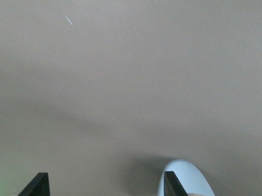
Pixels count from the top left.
The cup at (x=189, y=178) closer than 10 cm to the fingertips? -> No.
